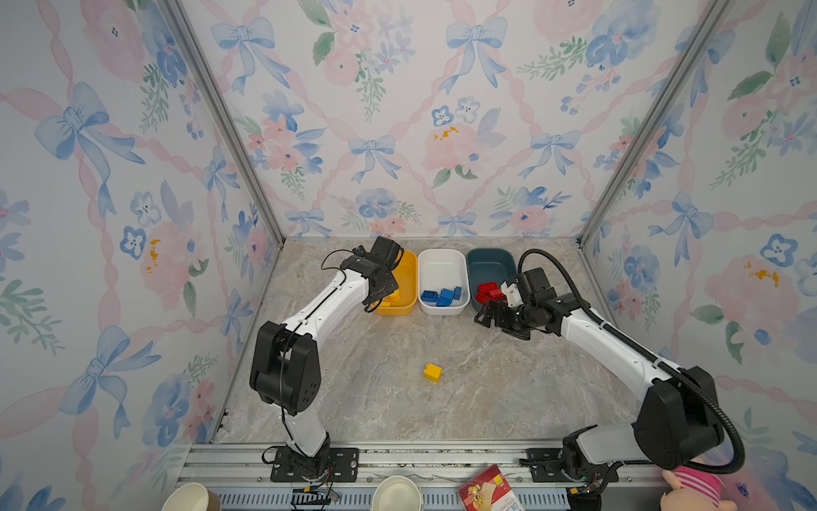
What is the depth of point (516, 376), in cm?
89.3
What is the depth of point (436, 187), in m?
1.095
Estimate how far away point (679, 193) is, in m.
0.828
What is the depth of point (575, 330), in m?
0.572
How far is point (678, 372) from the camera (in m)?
0.449
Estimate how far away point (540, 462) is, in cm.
75.6
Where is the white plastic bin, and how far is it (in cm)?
(439, 268), 113.1 cm
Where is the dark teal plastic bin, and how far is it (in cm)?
(485, 265), 114.6 cm
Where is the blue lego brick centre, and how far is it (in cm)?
(445, 299), 102.9 cm
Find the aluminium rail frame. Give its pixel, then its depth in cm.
(260, 476), 73.9 cm
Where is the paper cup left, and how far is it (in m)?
(191, 496), 0.648 m
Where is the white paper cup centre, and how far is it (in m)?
(399, 493), 0.731 m
